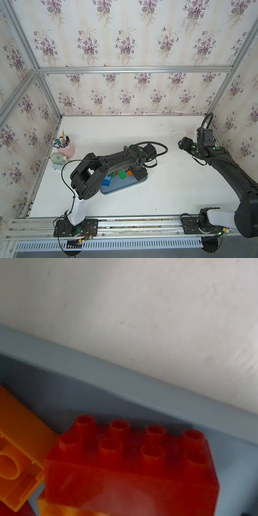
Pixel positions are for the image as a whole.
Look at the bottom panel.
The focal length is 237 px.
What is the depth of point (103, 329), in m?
0.10
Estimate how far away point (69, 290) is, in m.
0.10
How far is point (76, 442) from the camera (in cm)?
9.3
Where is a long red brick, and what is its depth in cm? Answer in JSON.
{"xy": [131, 477], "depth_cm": 8.8}
